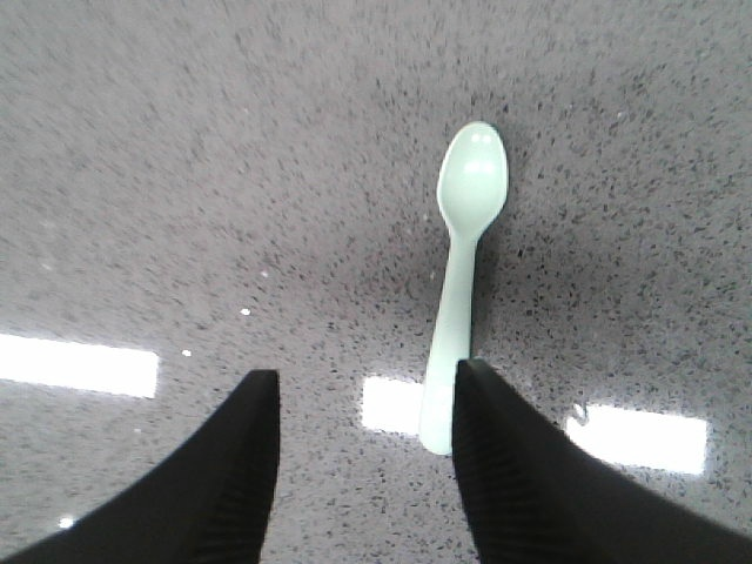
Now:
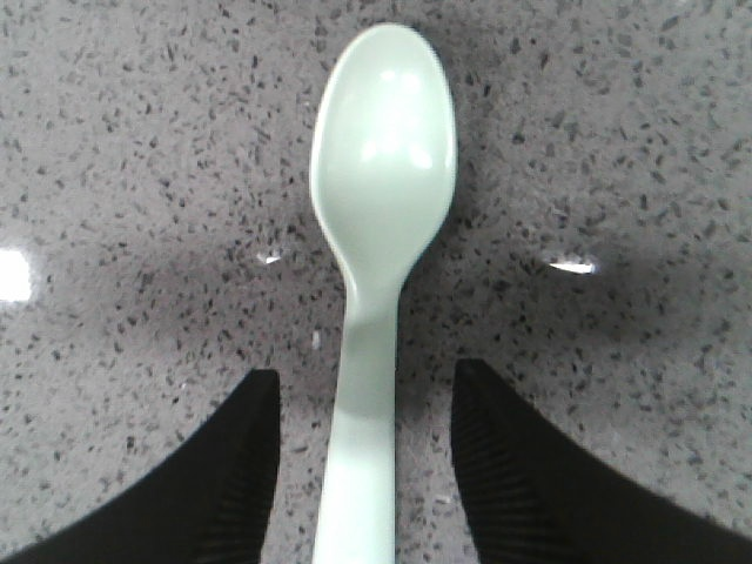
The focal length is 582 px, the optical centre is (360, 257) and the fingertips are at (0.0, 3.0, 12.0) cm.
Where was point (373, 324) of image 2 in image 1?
[462, 260]
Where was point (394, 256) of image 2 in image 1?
[475, 225]
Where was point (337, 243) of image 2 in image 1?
[448, 220]
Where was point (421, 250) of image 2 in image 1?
[488, 223]
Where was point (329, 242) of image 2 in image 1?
[444, 219]
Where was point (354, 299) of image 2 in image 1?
[454, 246]
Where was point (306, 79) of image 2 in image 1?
[437, 148]
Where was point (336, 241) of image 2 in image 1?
[447, 219]
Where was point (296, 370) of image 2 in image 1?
[421, 289]
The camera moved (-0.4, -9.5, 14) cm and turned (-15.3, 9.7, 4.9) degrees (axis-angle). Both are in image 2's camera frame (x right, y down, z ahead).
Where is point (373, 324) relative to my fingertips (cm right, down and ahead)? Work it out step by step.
Match in image 1: (462, 260)
Lens distortion: small
Corrected for the turn = (462, 260) rotated by (15.3, -9.7, -4.9) degrees = (357, 97)
Parallax in y = 97 − 324 = -227 px
Pixels from centre = 97 − 257 = -160 px
Depth = (focal length × move down − pixels from centre × move ahead) / parallax = (582 × (-9.5) − (-160) × 14) / (-227) = (-5529 − (-2240)) / (-227) = -3289 / (-227) = 14.5 cm
Right of the camera = (x − centre x) × depth / focal length = (373 − 360) × 14.5 / 582 = 0.3 cm
Down from the camera = (y − centre y) × depth / focal length = (324 − 257) × 14.5 / 582 = 1.7 cm
From the fingertips = (right, down, depth) − fingertips = (0.3, 1.7, 14.5) − (0.0, 3.0, 12.0) = (0.3, -1.3, 2.5) cm
Between the fingers? no
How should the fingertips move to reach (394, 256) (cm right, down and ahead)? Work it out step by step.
Match in image 1: (475, 225)
Lens distortion: small
Corrected for the turn = (475, 225) rotated by (15.3, -9.7, -4.9) degrees = (368, 59)
Parallax in y = 59 − 256 = -197 px
Pixels from centre = 59 − 257 = -198 px
Depth = (focal length × move down − pixels from centre × move ahead) / parallax = (582 × (-9.5) − (-198) × 14) / (-197) = (-5529 − (-2772)) / (-197) = -2757 / (-197) = 14.0 cm
Right of the camera = (x − centre x) × depth / focal length = (394 − 360) × 14.0 / 582 = 0.8 cm
Down from the camera = (y − centre y) × depth / focal length = (256 − 257) × 14.0 / 582 = 0.0 cm
From the fingertips = (right, down, depth) − fingertips = (0.8, 0.0, 14.0) − (0.0, 3.0, 12.0) = (0.8, -3.0, 2.0) cm
Between the fingers? no
